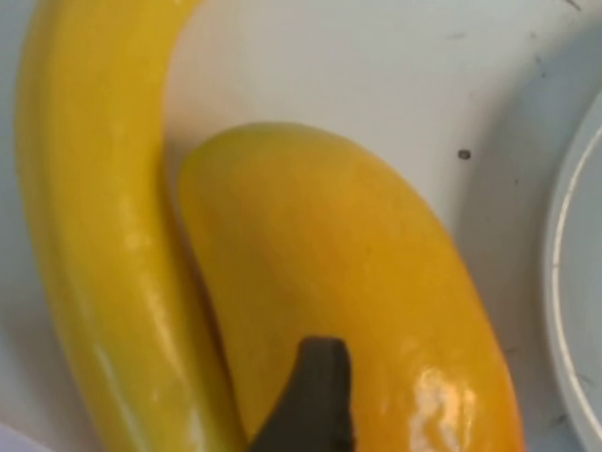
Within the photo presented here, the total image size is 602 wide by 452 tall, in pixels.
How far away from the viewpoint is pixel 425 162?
249 mm

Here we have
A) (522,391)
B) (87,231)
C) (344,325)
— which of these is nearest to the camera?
(344,325)

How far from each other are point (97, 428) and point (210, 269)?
5.2cm

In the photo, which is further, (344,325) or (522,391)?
(522,391)

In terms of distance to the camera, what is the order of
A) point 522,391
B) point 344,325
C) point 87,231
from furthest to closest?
1. point 522,391
2. point 87,231
3. point 344,325

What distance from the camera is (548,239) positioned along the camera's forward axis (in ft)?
0.81

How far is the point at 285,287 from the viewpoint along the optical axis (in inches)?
6.91

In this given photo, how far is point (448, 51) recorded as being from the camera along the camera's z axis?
9.99 inches

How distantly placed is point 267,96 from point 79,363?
0.10 metres

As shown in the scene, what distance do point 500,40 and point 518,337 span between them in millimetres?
94

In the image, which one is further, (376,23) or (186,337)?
(376,23)

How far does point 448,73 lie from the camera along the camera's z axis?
0.830 feet

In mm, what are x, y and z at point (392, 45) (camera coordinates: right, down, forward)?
(29, -56, 251)

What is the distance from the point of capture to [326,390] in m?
0.09

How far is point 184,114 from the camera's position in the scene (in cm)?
23.8

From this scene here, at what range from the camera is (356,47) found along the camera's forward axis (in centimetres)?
24.9

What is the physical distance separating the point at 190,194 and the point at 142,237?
1.7cm

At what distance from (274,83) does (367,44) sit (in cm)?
3.2

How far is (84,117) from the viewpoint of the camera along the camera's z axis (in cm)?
20.1

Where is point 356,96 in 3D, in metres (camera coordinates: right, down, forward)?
(0.017, -0.040, 0.248)

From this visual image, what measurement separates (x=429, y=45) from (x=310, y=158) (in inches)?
3.38

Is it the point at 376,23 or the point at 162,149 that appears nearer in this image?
the point at 162,149

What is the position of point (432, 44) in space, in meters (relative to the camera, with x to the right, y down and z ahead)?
(0.041, -0.057, 0.253)
